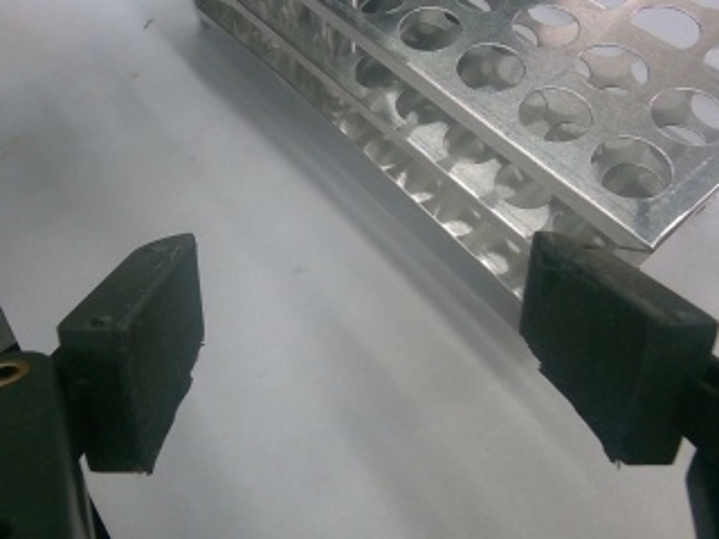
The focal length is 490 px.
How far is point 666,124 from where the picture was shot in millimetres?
128

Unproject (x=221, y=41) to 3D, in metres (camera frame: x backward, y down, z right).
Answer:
(-0.251, -0.120, -0.073)

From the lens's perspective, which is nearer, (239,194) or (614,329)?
(614,329)

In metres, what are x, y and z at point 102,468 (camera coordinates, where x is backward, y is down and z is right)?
(-0.072, 0.031, -0.040)

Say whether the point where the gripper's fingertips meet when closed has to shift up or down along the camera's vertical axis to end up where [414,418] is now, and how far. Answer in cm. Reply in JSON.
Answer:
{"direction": "down", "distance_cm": 4.2}

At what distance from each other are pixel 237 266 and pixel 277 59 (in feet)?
0.318

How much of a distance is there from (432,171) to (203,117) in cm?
12.3

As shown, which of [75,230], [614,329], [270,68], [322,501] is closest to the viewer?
[614,329]

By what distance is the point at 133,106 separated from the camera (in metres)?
0.234

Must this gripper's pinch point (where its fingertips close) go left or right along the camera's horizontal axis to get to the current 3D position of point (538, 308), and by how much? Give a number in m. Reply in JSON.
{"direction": "right", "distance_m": 0.034}

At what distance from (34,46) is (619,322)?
0.311 metres

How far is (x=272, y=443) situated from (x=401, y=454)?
0.043 m

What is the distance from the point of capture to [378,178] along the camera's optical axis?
20.9 cm

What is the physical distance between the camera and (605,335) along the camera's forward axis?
0.083 m

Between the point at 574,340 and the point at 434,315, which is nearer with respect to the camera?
the point at 574,340

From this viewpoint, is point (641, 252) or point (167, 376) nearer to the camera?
point (167, 376)

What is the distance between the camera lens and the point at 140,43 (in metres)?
0.253

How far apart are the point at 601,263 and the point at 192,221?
0.162 m

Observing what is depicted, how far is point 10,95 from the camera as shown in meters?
0.240

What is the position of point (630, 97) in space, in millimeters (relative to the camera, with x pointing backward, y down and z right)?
(-131, -44, 70)

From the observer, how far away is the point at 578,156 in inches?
4.86

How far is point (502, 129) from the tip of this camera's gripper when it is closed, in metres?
0.059

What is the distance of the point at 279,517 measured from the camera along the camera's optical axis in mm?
153

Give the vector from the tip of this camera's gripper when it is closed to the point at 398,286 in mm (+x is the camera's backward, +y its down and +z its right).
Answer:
(-75, -2, 13)

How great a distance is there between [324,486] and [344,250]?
87 millimetres

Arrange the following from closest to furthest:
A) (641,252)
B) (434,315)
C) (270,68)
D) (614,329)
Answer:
(614,329) → (641,252) → (434,315) → (270,68)

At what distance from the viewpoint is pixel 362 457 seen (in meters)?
0.161
